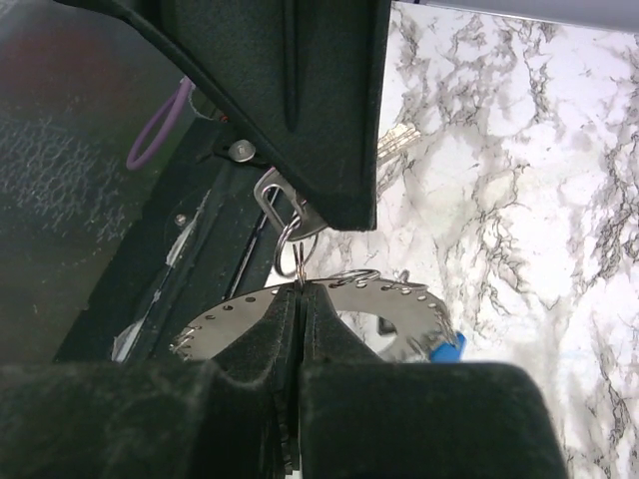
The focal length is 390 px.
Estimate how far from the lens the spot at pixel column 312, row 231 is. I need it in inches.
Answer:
It's roughly 4.9 inches from the lens.
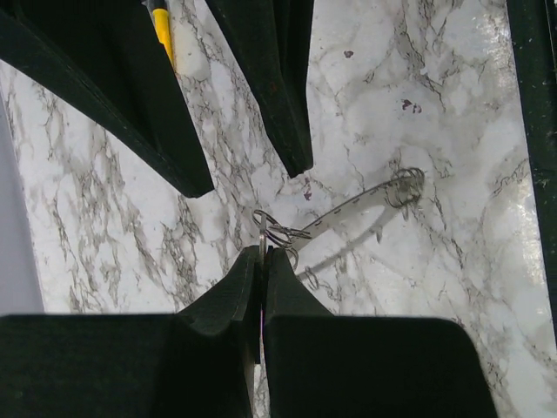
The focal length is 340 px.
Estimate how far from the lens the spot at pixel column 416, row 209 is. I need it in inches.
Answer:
It's roughly 13.3 inches from the lens.
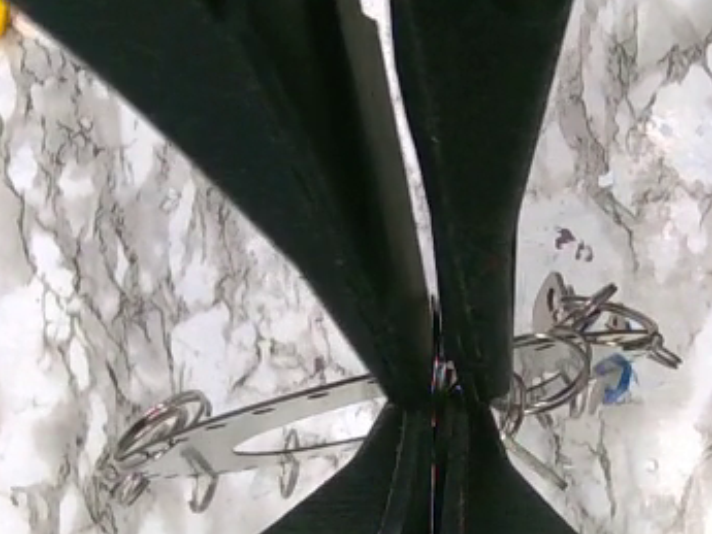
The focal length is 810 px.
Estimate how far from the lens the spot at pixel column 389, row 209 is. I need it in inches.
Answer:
It's roughly 5.0 inches from the lens.
